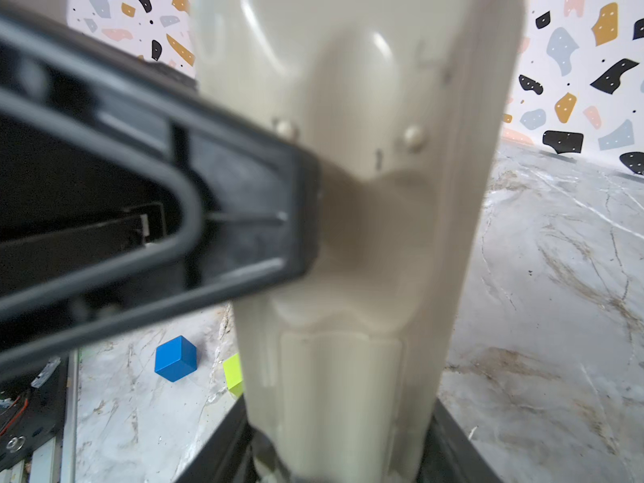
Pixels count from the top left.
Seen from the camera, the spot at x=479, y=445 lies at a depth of 21 cm.
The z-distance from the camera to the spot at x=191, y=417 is 29 cm.
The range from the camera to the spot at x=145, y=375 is 34 cm.
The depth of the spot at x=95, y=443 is 30 cm.
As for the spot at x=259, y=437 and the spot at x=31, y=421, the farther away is the spot at x=31, y=421.
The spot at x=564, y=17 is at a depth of 35 cm.
